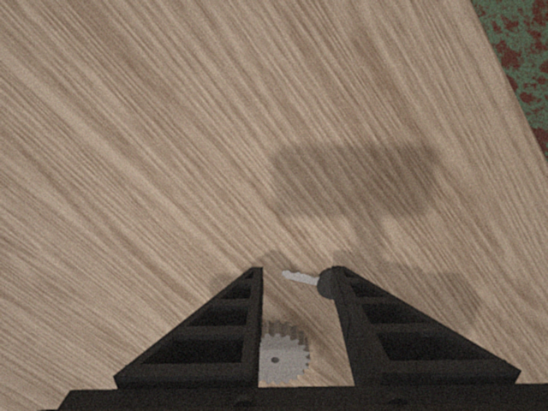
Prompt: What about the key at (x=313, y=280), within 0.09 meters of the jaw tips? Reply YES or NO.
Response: YES

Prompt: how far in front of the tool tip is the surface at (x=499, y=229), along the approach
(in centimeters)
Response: About 3.0 centimeters along the axis.

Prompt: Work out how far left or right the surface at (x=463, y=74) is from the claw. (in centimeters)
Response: Approximately 7.4 centimeters to the right.

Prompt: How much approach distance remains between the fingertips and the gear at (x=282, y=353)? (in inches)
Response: 0.7 inches ahead.

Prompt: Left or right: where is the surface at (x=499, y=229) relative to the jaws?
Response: Right, I think.

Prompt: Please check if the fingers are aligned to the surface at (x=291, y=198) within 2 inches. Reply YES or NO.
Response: YES

